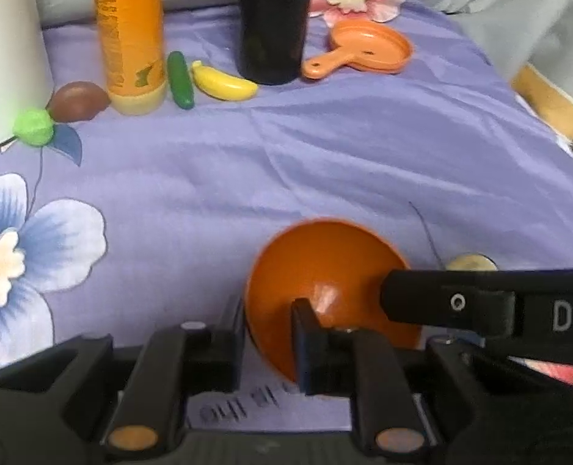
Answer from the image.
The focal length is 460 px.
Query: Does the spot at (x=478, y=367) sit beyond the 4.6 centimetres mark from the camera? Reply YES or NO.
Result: YES
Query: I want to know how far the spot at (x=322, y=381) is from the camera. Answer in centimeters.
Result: 9.9
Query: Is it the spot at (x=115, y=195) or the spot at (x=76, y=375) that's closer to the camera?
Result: spot at (x=76, y=375)
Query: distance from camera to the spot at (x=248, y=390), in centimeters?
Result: 25.2
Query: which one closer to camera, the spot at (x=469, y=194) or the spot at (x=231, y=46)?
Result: spot at (x=469, y=194)
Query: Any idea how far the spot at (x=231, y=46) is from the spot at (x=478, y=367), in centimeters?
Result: 43.2
